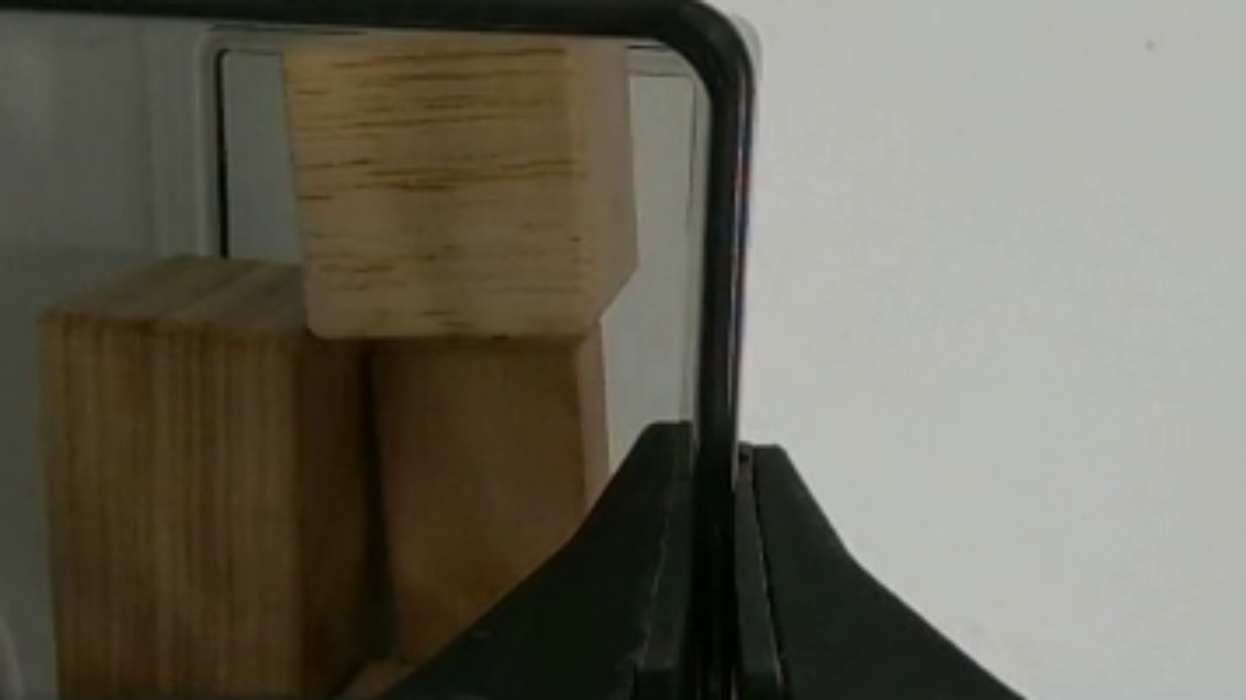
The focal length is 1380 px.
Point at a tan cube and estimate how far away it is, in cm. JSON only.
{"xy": [460, 162], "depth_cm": 11.7}
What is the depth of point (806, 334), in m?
0.29
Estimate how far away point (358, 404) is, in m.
0.13
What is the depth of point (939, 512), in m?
0.32
